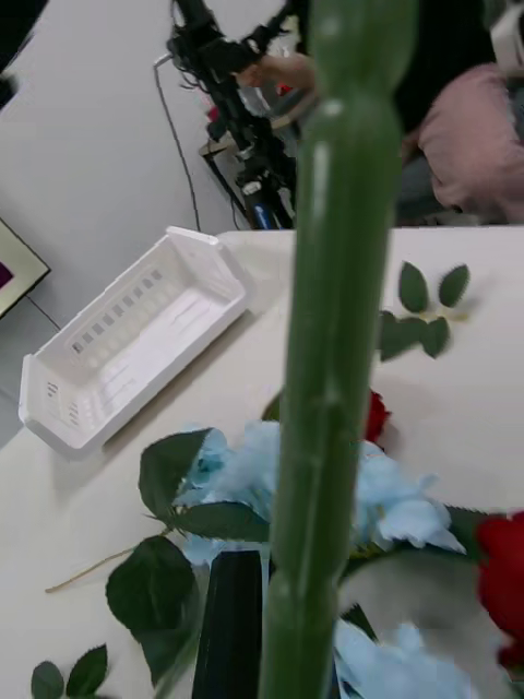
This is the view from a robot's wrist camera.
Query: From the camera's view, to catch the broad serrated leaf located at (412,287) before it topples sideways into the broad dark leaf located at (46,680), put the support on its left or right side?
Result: Left.
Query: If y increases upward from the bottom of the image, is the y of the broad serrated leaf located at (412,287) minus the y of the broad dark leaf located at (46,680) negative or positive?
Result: Positive.
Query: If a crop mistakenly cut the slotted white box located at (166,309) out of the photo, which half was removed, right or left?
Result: Left.
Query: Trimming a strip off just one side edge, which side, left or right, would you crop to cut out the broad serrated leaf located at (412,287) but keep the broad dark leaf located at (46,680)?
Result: Right.
